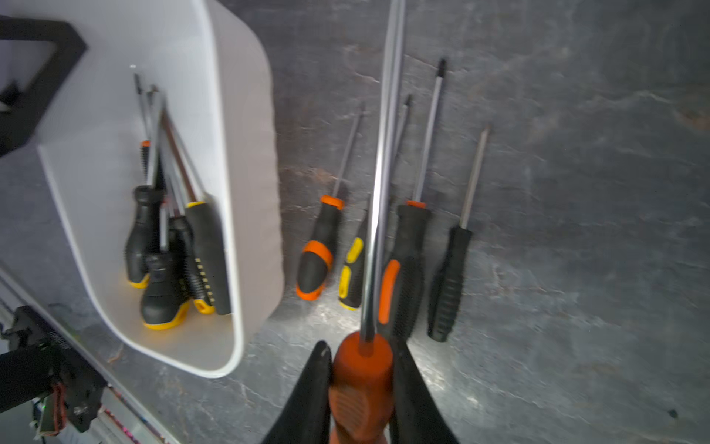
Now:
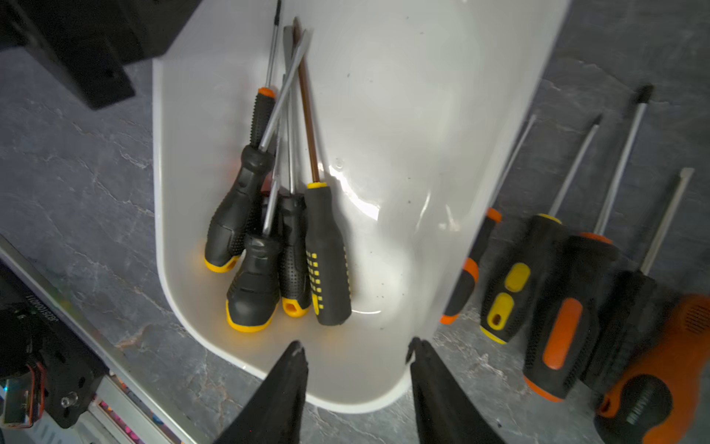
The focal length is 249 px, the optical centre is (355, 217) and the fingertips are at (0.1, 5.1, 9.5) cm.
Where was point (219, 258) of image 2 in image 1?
[137, 277]
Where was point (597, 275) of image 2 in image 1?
[408, 235]
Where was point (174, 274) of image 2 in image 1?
[102, 294]
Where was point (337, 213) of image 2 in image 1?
[218, 223]
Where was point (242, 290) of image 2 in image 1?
[149, 297]
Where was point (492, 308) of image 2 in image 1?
[340, 280]
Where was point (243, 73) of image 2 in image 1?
[127, 133]
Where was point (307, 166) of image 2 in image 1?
[184, 191]
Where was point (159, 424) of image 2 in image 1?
[145, 423]
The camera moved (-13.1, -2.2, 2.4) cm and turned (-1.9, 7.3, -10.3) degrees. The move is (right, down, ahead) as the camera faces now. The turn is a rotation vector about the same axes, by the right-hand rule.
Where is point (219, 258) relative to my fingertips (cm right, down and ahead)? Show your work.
Match in image 1: (137, 277)
Lens distortion: small
Without the rotation = (137, 277) rotated by (1.9, -7.3, 10.3) degrees = (67, 228)
Disparity in x = 67 − 219 = -152 px
Pixels from centre = 67 − 355 = -288 px
Depth = (focal length × move right − pixels from centre × move ahead) / disparity = (249 × (-13.1) − (-288) × 2.4) / (-152) = (-3261.9 − (-691.2)) / (-152) = -2570.7 / (-152) = 16.9 cm
Right of the camera ≈ -9.3 cm
Down from the camera ≈ 2.6 cm
From the fingertips = (right, down, depth) − fingertips = (-9.3, 2.6, 16.9) − (0.1, 5.1, 9.5) = (-9.4, -2.5, 7.4) cm
Between the fingers? no
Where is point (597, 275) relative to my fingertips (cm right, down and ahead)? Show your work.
Match in image 1: (408, 235)
Lens distortion: small
Without the rotation = (408, 235) rotated by (1.9, -7.3, 10.3) degrees = (372, 233)
Disparity in x = 372 − 597 = -225 px
Pixels from centre = 372 − 355 = 17 px
Depth = (focal length × move right − pixels from centre × move ahead) / disparity = (249 × (-13.1) − 17 × 2.4) / (-225) = (-3261.9 − 40.8) / (-225) = -3302.7 / (-225) = 14.7 cm
Right of the camera ≈ 14.3 cm
Down from the camera ≈ 3.2 cm
From the fingertips = (right, down, depth) − fingertips = (14.3, 3.2, 14.7) − (0.1, 5.1, 9.5) = (14.2, -1.9, 5.2) cm
Between the fingers? no
